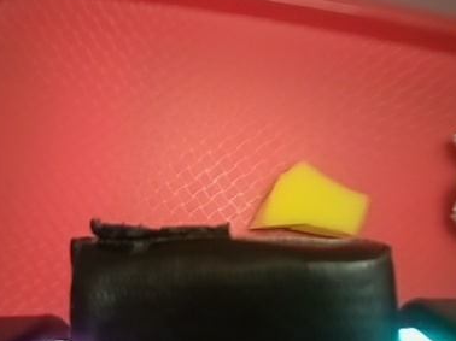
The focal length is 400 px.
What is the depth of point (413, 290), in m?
0.257
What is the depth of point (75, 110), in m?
0.255
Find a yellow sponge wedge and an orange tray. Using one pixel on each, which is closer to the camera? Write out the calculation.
Yellow sponge wedge: at (309, 200), depth ≈ 23.4 cm
Orange tray: at (153, 84), depth ≈ 25.8 cm
Compare the depths: 23.4 < 25.8
Answer: yellow sponge wedge
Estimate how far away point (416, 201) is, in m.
0.262
